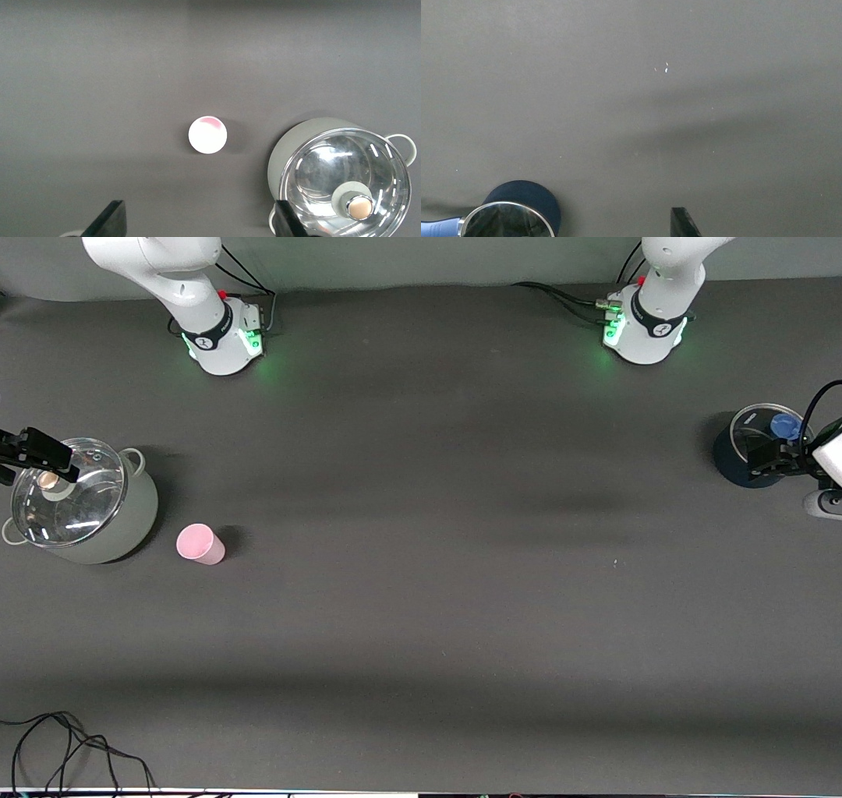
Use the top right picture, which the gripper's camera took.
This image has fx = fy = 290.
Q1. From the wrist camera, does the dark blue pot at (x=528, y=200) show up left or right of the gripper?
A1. left

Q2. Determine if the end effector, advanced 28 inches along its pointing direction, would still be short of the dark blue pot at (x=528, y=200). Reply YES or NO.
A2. NO

